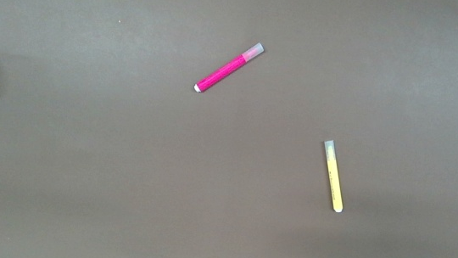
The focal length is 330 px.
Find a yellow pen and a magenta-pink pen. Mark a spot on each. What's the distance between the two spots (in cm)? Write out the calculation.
Yellow pen: pixel (328, 144), depth ≈ 58.1 cm
Magenta-pink pen: pixel (257, 49), depth ≈ 55.0 cm
Difference in the image plane ≈ 20.2 cm
Depth difference = 58.1 - 55.0 = 3.1 cm
Distance = √(difference in the image plane² + depth difference²) = √(20.2² + 3.1²) = 20.4 cm
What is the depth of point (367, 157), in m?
0.585
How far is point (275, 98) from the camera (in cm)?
57.0
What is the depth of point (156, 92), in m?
0.574
